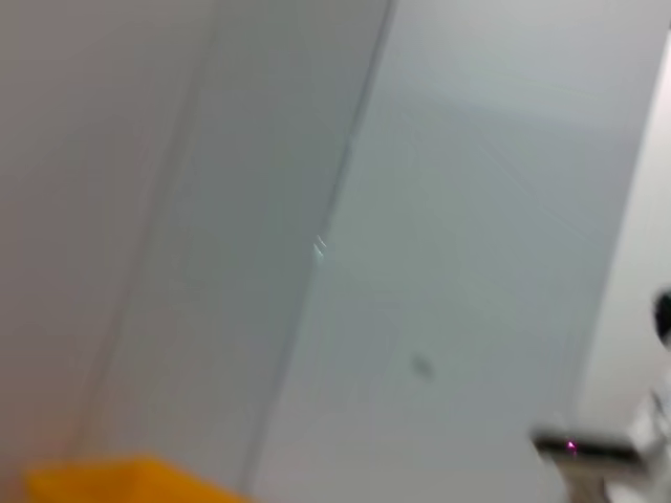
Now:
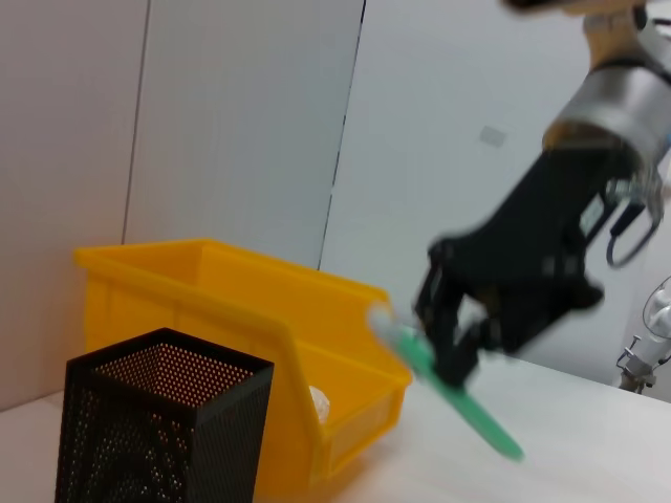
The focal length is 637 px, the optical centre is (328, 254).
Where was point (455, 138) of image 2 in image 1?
[393, 371]
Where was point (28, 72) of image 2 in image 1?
[26, 330]
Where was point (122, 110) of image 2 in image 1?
[98, 353]
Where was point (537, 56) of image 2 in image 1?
[466, 309]
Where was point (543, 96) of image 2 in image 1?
[470, 345]
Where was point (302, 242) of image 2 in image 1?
[242, 457]
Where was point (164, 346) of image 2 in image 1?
out of view
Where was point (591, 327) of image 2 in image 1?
out of view
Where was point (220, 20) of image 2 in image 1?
[197, 271]
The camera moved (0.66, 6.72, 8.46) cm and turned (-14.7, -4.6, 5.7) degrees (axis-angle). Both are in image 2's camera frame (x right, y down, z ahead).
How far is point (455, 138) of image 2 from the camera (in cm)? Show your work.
Same point in image 1: (393, 371)
Lens distortion: small
With the camera's turn undone = (393, 371) rotated by (14.7, 4.6, -5.7) degrees = (447, 197)
Parallax in y = 197 - 138 = 59 px
Pixels from centre = 197 - 254 = -57 px
Depth = (focal length · move down - pixels from centre · move ahead) / parallax = (637 · 6.72 - (-57) · 8.46) / 59 = (4280.64 - (-482.22)) / 59 = 4762.86 / 59 = 80.7 cm
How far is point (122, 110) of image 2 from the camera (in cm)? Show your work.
Same point in image 1: (98, 353)
Lens distortion: small
With the camera's turn undone = (98, 353) rotated by (14.7, 4.6, -5.7) degrees = (159, 207)
Parallax in y = 207 - 110 = 97 px
Pixels from centre = 207 - 254 = -47 px
Depth = (focal length · move down - pixels from centre · move ahead) / parallax = (637 · 6.72 - (-47) · 8.46) / 97 = (4280.64 - (-397.62)) / 97 = 4678.26 / 97 = 48.2 cm
